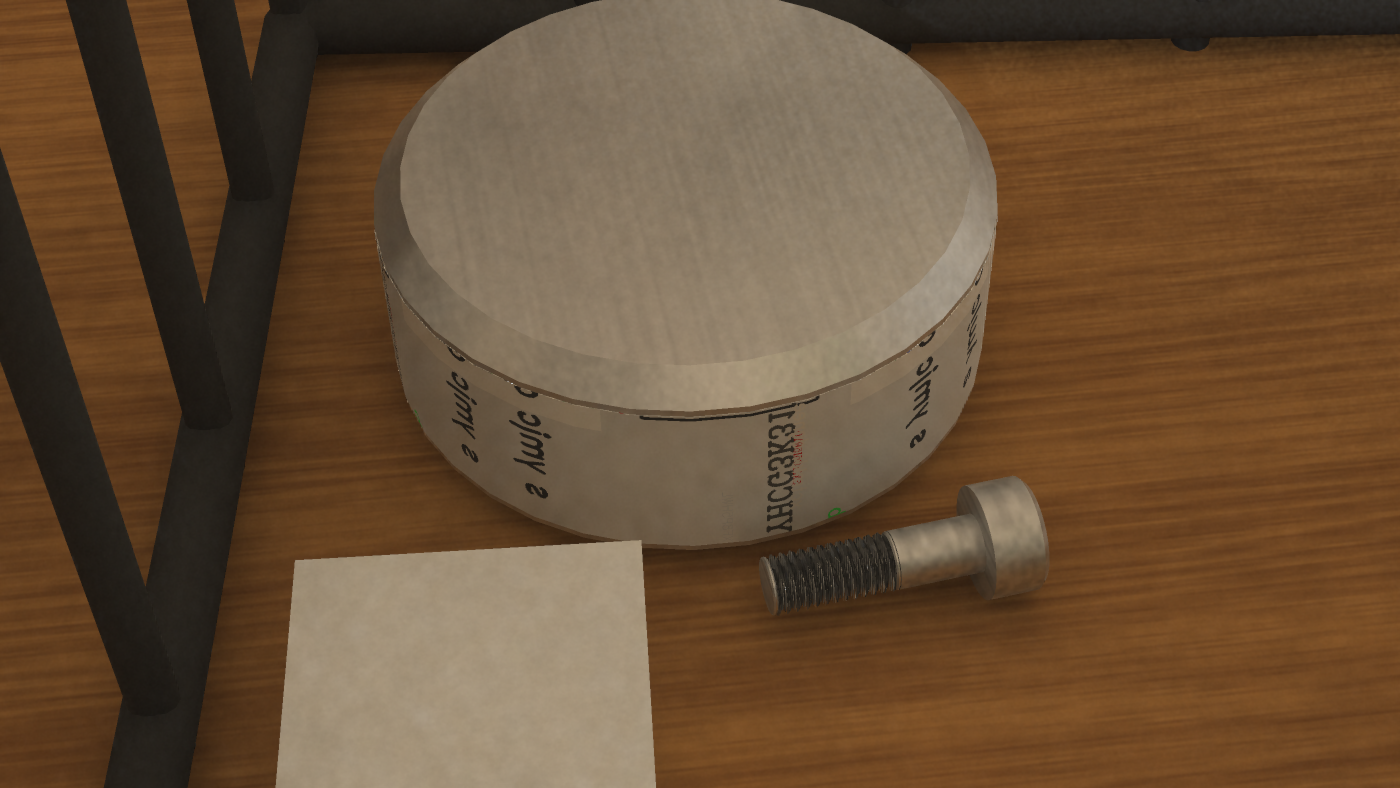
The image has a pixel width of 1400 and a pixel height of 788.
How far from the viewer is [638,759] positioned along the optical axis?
215 millimetres

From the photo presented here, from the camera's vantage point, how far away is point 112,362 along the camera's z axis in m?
0.31

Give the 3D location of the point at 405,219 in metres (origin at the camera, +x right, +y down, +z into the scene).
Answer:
(-0.039, -0.023, 0.277)

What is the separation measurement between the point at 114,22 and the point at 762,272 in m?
0.09

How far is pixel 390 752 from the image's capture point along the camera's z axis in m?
0.22

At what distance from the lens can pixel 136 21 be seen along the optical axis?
36.5 centimetres

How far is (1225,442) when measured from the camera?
295 millimetres

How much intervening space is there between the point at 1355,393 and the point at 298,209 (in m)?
0.16

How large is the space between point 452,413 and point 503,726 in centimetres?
6.9

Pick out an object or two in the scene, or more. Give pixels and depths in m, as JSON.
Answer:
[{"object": "bolt", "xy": [924, 553], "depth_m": 0.269}]

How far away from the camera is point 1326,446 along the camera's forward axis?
11.60 inches

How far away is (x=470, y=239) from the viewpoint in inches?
10.80

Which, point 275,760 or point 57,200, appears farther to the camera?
point 57,200

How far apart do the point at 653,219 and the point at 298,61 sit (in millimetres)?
92

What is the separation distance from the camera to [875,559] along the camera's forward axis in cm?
26.8

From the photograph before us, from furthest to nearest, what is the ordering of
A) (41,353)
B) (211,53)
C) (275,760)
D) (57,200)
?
1. (57,200)
2. (211,53)
3. (275,760)
4. (41,353)

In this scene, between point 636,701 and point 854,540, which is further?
point 854,540

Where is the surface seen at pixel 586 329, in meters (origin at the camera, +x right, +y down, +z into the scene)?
(-0.014, -0.008, 0.263)
